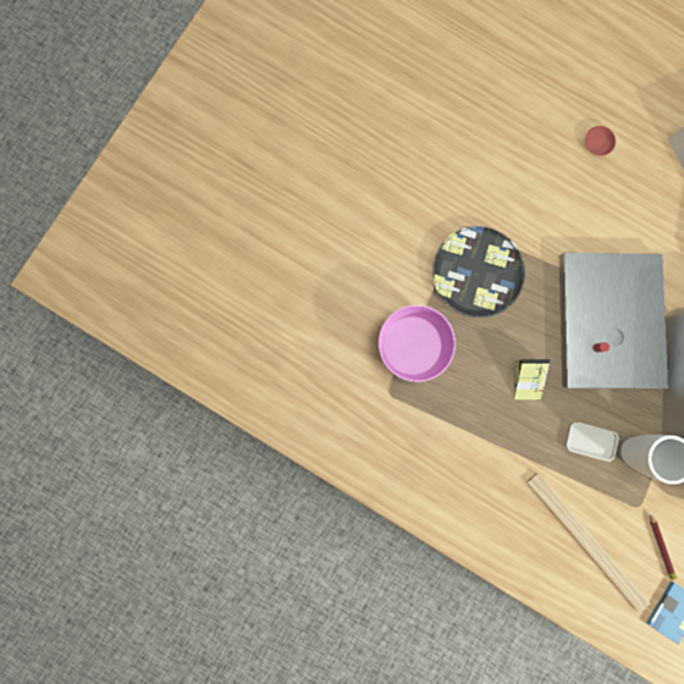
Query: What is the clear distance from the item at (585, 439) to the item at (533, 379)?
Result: 5.9 cm
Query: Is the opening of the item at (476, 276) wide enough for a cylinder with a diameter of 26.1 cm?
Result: nope
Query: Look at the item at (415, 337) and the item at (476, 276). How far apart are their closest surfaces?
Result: 3.3 cm
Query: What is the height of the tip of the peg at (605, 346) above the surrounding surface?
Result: 2.4 cm
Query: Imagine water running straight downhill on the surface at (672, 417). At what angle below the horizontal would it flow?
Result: 90 deg
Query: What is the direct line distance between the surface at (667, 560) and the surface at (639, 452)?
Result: 19.2 cm
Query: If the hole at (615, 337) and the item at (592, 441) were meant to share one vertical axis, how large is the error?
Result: 16.5 cm
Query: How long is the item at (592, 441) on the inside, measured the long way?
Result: 7.3 cm
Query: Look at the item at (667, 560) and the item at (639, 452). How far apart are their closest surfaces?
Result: 6.8 cm
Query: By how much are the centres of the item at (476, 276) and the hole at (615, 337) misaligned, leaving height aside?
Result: 23.2 cm
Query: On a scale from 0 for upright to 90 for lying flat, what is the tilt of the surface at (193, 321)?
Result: 90 deg
